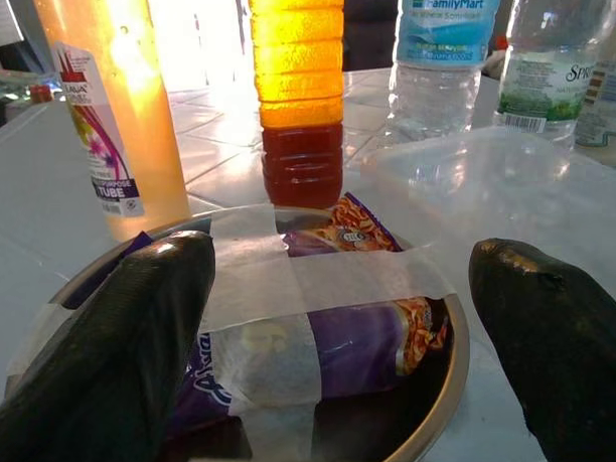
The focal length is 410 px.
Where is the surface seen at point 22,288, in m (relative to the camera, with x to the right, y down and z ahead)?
(-0.162, 0.033, 0.233)

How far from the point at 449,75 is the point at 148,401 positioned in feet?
0.84

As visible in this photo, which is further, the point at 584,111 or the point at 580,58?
the point at 584,111

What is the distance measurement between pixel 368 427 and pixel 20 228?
288mm

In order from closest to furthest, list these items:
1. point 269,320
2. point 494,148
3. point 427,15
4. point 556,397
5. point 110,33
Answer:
point 556,397 < point 269,320 < point 110,33 < point 427,15 < point 494,148

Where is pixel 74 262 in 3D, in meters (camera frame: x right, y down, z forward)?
(-0.143, 0.019, 0.252)

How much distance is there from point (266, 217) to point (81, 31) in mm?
125

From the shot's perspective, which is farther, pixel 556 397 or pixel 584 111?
pixel 584 111

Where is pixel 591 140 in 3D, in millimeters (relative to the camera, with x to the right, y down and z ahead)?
(241, -77, 340)

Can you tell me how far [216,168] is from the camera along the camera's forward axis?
38.3cm

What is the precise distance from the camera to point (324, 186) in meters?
0.28

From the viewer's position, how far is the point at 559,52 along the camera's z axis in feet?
0.88

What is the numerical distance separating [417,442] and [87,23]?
0.22m

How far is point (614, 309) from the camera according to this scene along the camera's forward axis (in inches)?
2.41

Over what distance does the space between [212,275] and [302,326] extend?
0.05m

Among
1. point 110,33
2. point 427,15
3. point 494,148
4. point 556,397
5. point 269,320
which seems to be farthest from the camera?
point 494,148

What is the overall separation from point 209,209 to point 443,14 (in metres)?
0.20

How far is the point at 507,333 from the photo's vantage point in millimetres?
80

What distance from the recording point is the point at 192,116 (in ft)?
1.78

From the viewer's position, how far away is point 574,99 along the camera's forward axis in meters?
0.27

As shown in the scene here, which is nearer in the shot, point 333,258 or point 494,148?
point 333,258

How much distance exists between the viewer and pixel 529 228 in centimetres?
26.0

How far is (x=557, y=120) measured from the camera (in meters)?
0.28
